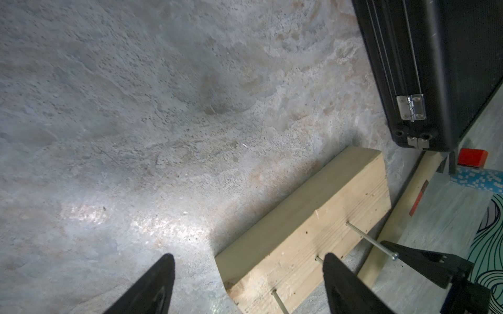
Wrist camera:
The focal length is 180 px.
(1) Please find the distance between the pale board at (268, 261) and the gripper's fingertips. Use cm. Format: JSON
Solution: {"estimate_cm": 6.3}
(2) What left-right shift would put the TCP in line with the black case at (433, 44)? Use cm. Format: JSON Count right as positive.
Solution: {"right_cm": 17.1}
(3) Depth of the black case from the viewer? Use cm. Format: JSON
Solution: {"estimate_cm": 16.2}
